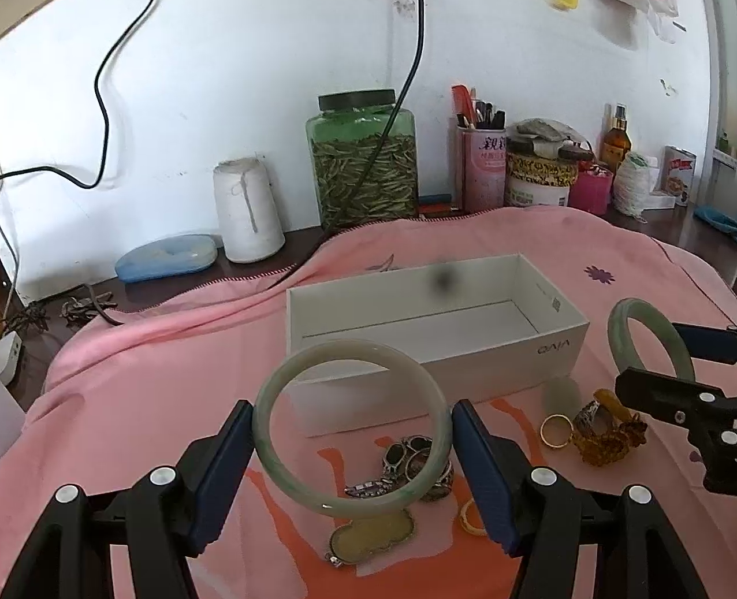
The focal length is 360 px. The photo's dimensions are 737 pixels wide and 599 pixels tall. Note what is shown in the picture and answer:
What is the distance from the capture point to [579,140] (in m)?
0.37

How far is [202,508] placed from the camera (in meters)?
0.06

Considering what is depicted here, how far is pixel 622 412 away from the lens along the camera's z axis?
16.7cm

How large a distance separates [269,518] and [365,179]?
0.32 m

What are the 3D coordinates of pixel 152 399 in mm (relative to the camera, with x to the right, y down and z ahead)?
(-163, 74, 225)

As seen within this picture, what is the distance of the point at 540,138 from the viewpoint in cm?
40.3

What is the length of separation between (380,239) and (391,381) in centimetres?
21.7

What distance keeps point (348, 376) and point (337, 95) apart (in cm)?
28.8

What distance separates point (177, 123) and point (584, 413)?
19.25 inches

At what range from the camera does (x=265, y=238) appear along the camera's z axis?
0.39 metres

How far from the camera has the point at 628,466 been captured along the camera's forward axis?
0.15 metres

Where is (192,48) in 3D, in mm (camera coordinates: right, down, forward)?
(-202, -298, 302)

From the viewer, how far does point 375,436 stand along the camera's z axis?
0.644 feet

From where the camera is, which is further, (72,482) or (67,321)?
(67,321)

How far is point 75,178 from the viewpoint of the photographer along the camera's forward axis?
0.33 meters

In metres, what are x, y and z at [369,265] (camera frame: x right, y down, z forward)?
(0.001, -0.035, 0.360)

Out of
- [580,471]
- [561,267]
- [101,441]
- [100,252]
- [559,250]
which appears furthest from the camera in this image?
[100,252]

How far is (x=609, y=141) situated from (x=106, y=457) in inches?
30.08

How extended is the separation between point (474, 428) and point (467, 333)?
170mm

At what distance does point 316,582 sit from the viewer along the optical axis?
4.93 inches

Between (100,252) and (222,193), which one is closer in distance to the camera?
(222,193)

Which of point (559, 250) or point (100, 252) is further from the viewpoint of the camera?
point (100, 252)

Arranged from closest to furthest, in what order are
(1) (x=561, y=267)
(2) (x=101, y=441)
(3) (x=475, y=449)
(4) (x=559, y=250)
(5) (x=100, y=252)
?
1. (3) (x=475, y=449)
2. (2) (x=101, y=441)
3. (1) (x=561, y=267)
4. (4) (x=559, y=250)
5. (5) (x=100, y=252)
